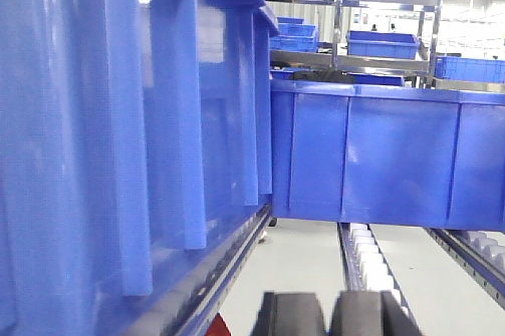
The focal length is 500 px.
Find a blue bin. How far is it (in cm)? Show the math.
Position in the image: (366, 153)
Edges: (402, 224), (410, 89)
Apparent size = √((410 − 402)² + (224 − 89)²) = 135 px
True size ≈ 16.9 cm
Depth = focal length × true size ÷ apparent size = 500 × 16.9 ÷ 135 = 62.6 cm
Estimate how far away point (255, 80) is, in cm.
54.4
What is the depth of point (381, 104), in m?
0.614
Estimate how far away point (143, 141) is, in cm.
21.9
